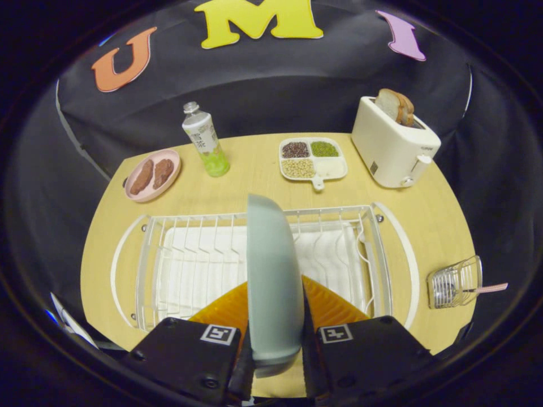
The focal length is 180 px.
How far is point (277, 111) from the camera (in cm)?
54.3
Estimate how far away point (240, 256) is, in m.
0.315
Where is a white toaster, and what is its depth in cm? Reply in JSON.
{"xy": [393, 150], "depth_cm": 29.8}
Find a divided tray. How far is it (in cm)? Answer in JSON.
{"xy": [313, 159], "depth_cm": 45.9}
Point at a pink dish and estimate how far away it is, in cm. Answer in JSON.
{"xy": [153, 175], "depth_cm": 47.2}
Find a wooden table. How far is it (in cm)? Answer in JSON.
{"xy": [252, 186], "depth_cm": 42.6}
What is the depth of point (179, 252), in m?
0.320
